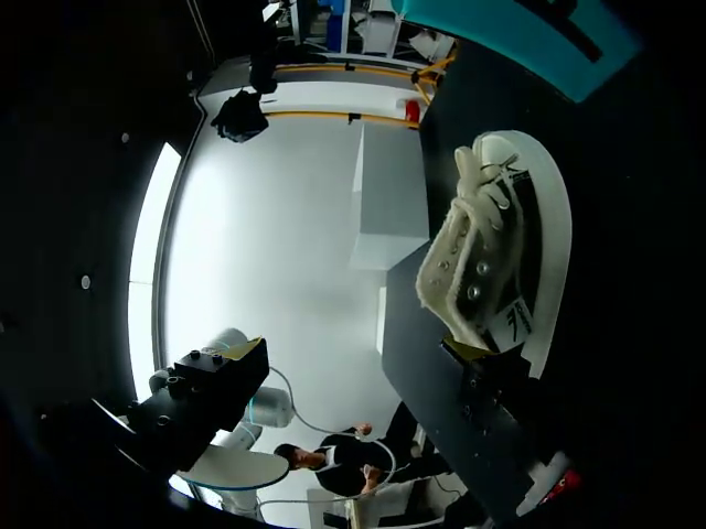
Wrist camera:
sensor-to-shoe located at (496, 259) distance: 0.5 ft
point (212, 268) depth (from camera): 5.4 ft
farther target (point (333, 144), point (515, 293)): point (333, 144)
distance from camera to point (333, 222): 5.7 ft
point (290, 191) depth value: 5.7 ft
